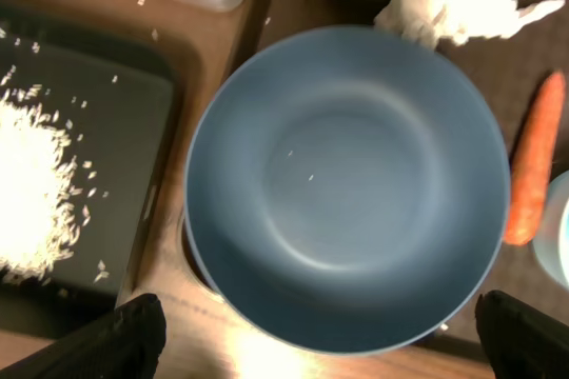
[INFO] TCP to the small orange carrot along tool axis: 6.3 in
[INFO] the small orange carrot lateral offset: right: 6.1 in
